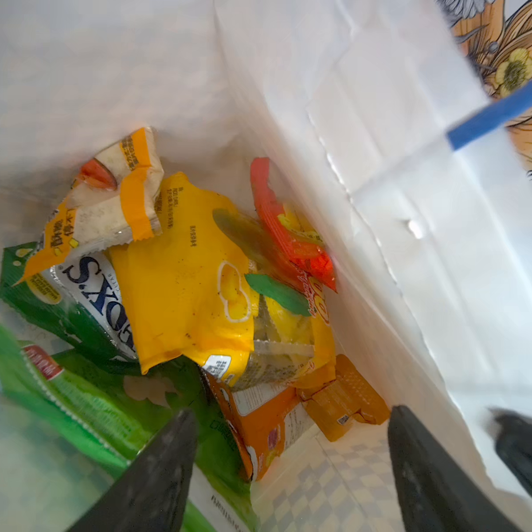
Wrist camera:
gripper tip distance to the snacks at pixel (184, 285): 99 millimetres
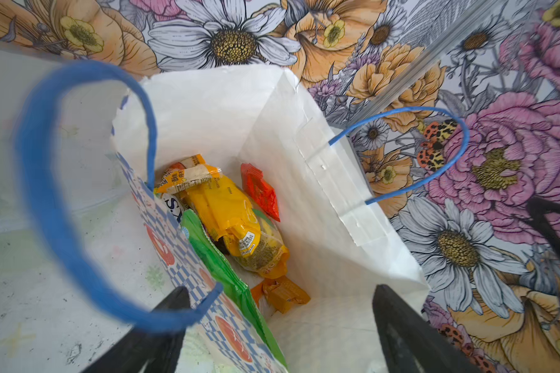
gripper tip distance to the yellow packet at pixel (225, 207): 203 millimetres
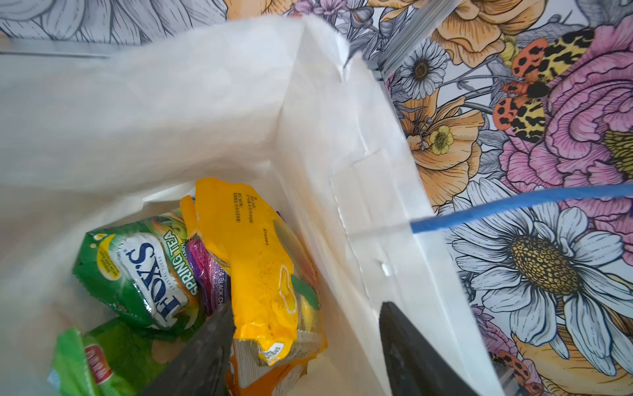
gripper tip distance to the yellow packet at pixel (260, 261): 83 millimetres
